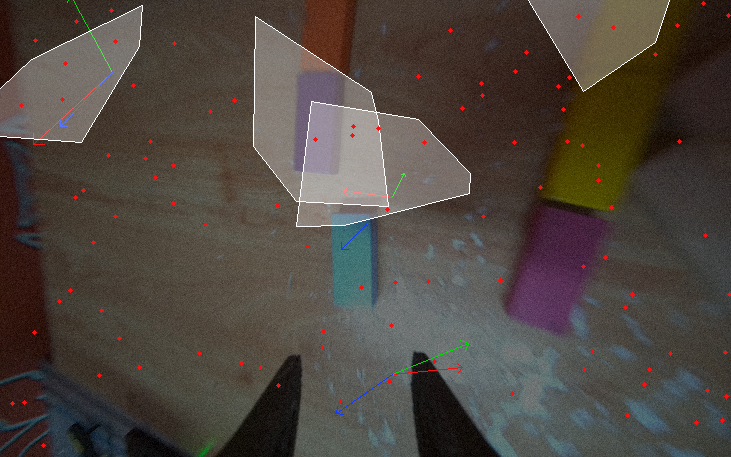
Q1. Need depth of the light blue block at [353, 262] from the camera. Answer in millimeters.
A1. 172 mm

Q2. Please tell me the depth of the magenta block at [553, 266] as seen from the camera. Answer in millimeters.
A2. 134 mm

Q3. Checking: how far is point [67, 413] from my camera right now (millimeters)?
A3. 379 mm

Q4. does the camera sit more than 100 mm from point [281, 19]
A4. Yes

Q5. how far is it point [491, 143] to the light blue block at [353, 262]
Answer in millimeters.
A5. 108 mm

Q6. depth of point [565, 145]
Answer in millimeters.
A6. 127 mm

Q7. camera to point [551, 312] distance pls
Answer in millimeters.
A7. 138 mm

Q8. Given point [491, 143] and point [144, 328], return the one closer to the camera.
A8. Point [491, 143]

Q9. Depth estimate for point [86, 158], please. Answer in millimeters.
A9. 292 mm

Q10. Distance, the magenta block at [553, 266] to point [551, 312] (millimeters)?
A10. 24 mm

